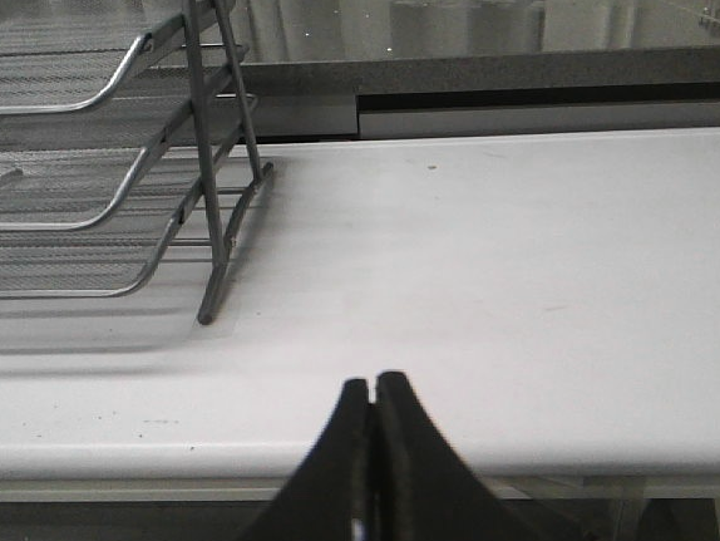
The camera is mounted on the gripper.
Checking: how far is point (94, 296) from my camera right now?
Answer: 15.5 inches or so.
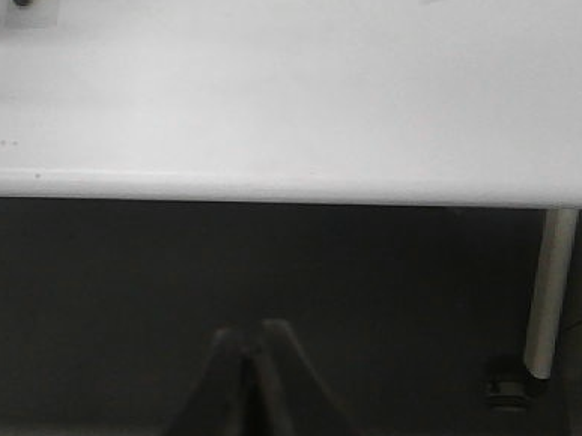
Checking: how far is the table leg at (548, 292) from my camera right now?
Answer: 37.5 inches or so.
